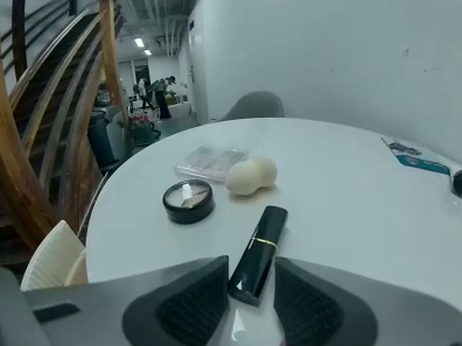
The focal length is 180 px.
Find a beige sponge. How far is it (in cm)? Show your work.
Location: (252, 176)
Edges: (225, 186), (276, 167)
Apparent size = √((276 - 225)² + (186 - 167)²) = 54 px
Real size ≈ 5.6 cm
Depth = focal length · real size / apparent size = 180 · 5.6 / 54 = 18.7 cm
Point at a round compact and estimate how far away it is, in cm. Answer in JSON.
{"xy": [188, 202], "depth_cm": 15.8}
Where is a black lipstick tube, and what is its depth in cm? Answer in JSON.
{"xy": [259, 252], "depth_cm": 11.4}
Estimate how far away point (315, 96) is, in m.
0.620
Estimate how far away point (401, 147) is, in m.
0.316
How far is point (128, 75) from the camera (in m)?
3.330
